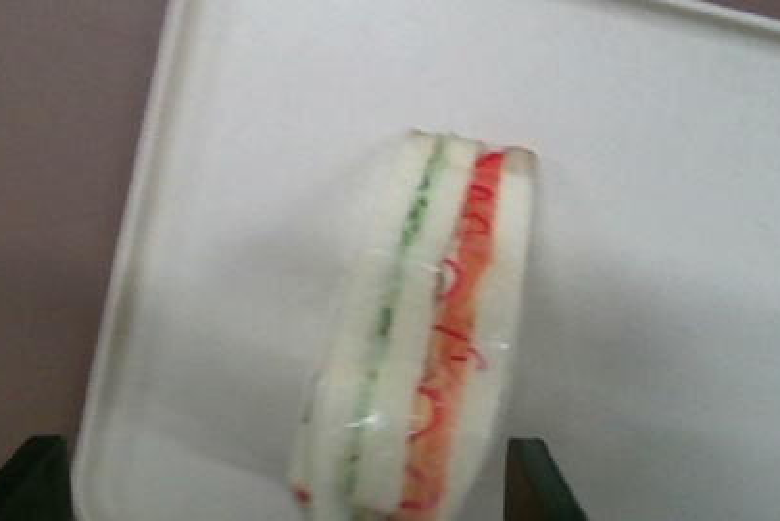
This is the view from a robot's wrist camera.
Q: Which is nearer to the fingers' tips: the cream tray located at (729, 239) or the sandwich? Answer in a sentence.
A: Of the cream tray and the sandwich, the manipulator's fingertips sit nearer to the sandwich.
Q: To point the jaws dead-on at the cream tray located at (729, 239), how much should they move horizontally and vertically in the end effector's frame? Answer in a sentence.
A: To line the gripper up with the cream tray located at (729, 239) in its own frame, it should move 14.9 cm to the right and 2.4 cm up.
